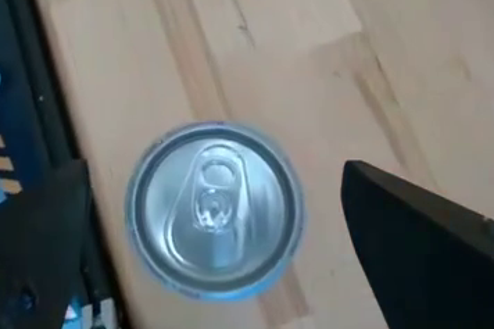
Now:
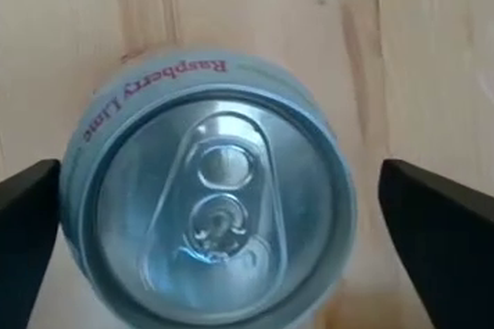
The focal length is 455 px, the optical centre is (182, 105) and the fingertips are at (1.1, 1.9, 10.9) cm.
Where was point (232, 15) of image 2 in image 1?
[271, 96]
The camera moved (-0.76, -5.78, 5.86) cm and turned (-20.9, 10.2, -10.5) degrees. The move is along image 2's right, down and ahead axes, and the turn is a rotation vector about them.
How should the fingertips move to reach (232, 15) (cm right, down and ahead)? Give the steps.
Match in image 1: (271, 96)
Lens distortion: small
Corrected for the turn = (271, 96) rotated by (20.9, -10.2, 10.5) degrees = (208, -66)
Disparity in y = -66 - 15 = -81 px
Pixels from centre = -66 - 105 = -171 px
Depth = (focal length × move down - pixels from centre × move ahead) / disparity = (455 × (-5.78) - (-171) × 5.86) / (-81) = (-2629.9 - (-1002.06)) / (-81) = -1627.84 / (-81) = 20.1 cm
Right of the camera = (x - centre x) × depth / focal length = (232 - 182) × 20.1 / 455 = 2.2 cm
Down from the camera = (y - centre y) × depth / focal length = (15 - 105) × 20.1 / 455 = -4.0 cm
Offset = (right, down, depth) - fingertips = (2.2, -4.0, 20.1) - (1.1, 1.9, 10.9) = (1.1, -5.9, 9.2) cm
Would the fingertips close on that exact spot? no
